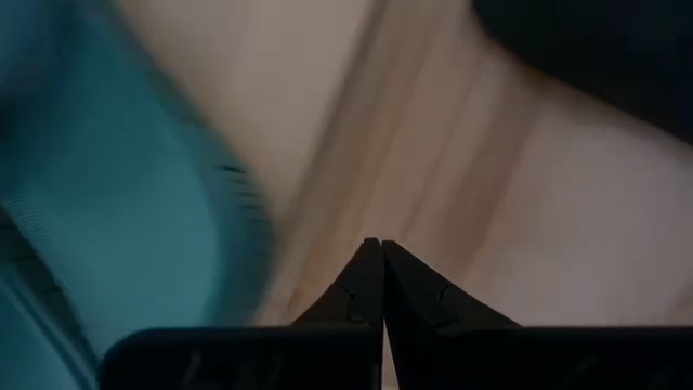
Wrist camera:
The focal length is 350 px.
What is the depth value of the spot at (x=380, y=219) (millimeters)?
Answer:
268 millimetres
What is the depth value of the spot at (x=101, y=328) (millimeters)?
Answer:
134 millimetres
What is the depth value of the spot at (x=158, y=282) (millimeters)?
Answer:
124 millimetres
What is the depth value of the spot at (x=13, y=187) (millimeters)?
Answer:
152 millimetres
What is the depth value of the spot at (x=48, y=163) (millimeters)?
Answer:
146 millimetres
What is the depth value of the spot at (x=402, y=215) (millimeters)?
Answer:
262 millimetres
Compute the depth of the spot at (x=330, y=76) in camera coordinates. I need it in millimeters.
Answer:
131 millimetres
